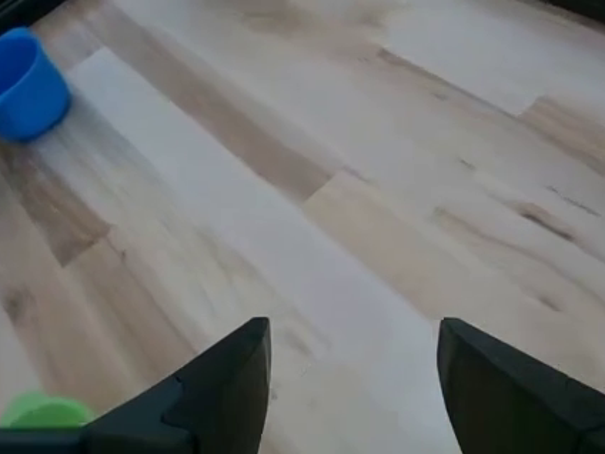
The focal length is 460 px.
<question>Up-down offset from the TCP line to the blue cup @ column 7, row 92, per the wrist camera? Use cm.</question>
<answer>You need 5.4cm up.</answer>
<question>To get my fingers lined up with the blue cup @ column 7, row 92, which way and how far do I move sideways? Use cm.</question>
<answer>From here, 23.3cm to the left.</answer>
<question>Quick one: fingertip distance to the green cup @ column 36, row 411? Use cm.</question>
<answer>The gap is 18.6cm.</answer>
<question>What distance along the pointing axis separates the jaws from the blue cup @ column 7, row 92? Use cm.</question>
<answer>25.8cm from the fingertips.</answer>
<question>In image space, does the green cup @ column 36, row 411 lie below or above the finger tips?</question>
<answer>In the picture, the green cup @ column 36, row 411 is below the finger tips.</answer>
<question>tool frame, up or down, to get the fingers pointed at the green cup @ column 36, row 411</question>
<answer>It's down.</answer>
